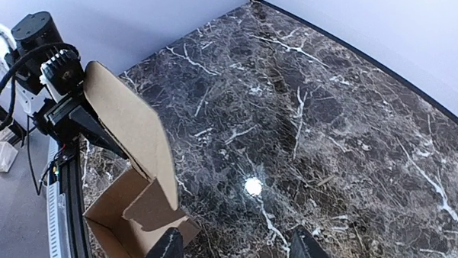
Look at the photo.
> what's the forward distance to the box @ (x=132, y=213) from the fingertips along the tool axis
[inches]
3.1 inches
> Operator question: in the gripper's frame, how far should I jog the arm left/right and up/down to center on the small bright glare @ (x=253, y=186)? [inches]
1.0 inches to the right and 8.3 inches down
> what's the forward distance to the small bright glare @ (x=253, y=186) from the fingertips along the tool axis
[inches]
10.2 inches
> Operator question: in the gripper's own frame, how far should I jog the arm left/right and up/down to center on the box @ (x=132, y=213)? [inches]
3.5 inches to the left and 3.2 inches down
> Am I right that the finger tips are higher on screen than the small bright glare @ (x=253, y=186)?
no
